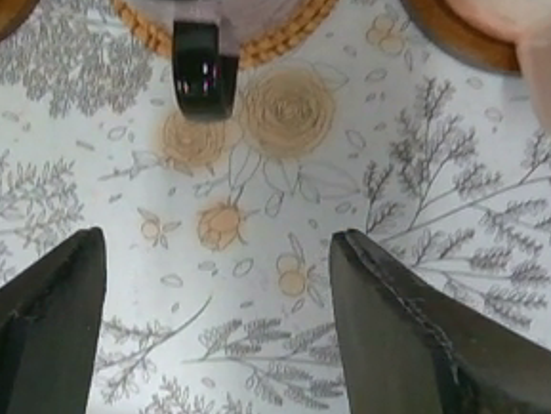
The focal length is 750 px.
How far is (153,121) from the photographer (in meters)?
0.317

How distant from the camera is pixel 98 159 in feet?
1.045

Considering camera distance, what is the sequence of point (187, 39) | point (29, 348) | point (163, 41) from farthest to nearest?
point (163, 41) > point (187, 39) > point (29, 348)

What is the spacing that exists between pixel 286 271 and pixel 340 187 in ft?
0.135

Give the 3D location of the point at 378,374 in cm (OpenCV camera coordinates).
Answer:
(1.4, 2.4, 10.9)

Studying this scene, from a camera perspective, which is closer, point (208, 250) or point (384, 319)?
point (384, 319)

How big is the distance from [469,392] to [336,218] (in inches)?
9.39

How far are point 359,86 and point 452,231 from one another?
0.070 metres

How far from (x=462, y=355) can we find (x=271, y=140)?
233mm

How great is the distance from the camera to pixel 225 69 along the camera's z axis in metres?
0.245

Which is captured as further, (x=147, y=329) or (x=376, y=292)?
(x=147, y=329)

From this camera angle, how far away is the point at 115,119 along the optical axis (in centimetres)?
31.8

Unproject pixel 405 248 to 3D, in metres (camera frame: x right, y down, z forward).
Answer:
(0.052, 0.017, 0.312)

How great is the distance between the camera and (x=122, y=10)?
31.5 cm

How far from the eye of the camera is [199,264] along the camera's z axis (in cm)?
31.6

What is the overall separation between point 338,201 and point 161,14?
0.373ft

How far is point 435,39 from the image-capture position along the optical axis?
0.991 ft

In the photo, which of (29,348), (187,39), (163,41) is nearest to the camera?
(29,348)

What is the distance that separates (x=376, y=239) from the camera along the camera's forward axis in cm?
31.2

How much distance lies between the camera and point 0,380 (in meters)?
0.083

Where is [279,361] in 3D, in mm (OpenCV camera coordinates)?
(1, 63, 314)

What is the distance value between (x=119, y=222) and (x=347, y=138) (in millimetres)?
103

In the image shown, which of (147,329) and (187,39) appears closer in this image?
(187,39)
